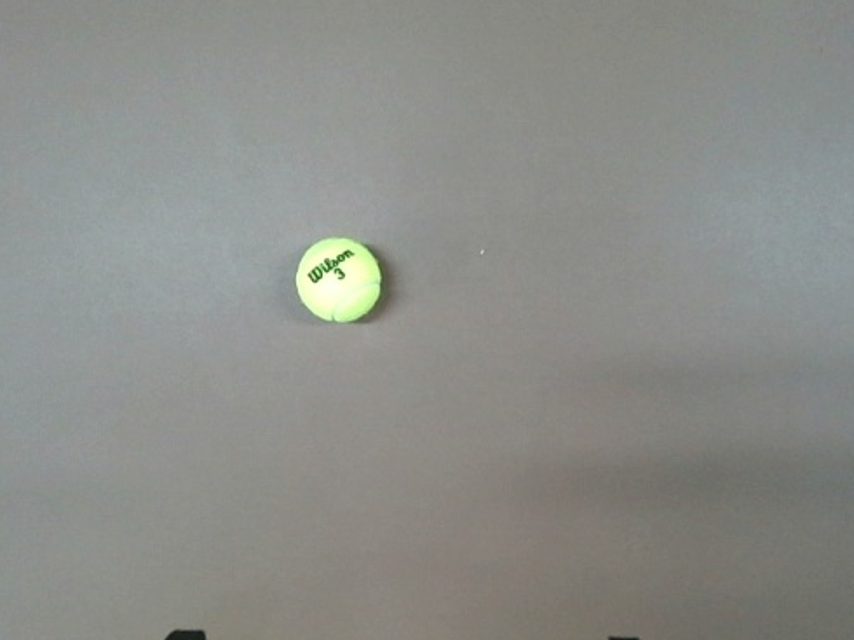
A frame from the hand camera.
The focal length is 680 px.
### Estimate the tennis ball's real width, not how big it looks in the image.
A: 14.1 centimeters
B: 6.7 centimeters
B

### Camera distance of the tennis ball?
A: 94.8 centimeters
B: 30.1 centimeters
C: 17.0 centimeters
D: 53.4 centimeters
D

